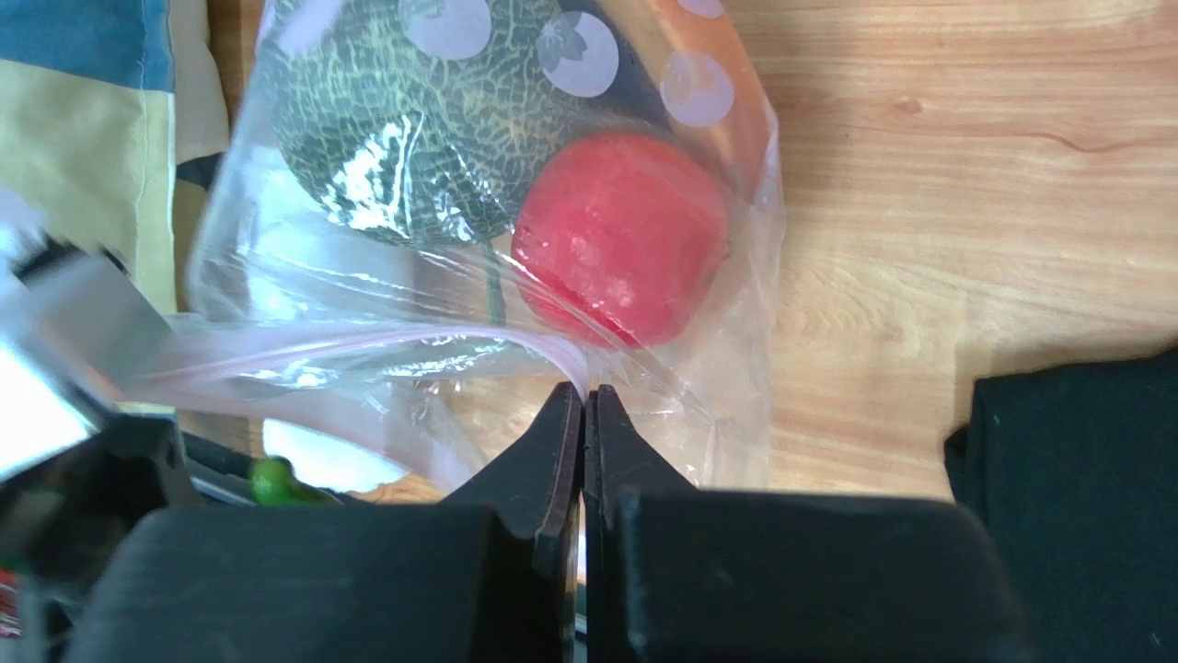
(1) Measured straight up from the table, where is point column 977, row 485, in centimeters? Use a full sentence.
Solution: Point column 977, row 485 is 1.7 centimeters above the table.
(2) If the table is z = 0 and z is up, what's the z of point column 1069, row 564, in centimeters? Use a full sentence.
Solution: Measured up from the table, point column 1069, row 564 is at 1.8 centimeters.
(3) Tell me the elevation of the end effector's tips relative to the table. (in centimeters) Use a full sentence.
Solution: To bring its tips level with the table, the hand must descend 14.4 centimeters.
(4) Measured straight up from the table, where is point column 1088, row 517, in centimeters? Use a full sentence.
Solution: Measured up from the table, point column 1088, row 517 is at 1.6 centimeters.
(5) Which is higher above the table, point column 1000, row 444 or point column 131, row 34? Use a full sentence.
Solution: The one that's higher is point column 131, row 34.
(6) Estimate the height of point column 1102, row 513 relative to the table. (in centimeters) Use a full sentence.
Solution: Measured up from the table, point column 1102, row 513 is at 1.6 centimeters.
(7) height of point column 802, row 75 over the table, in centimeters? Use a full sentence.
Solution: Point column 802, row 75 is 0.0 centimeters above the table.
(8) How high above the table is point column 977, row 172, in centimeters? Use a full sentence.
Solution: Measured up from the table, point column 977, row 172 is at 0.0 centimeters.
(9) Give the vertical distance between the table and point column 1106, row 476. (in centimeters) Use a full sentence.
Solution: Measured up from the table, point column 1106, row 476 is at 1.6 centimeters.
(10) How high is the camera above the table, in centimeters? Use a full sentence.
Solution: The camera is 27.3 centimeters above the table.
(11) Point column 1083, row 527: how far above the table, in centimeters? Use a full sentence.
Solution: Measured up from the table, point column 1083, row 527 is at 1.7 centimeters.
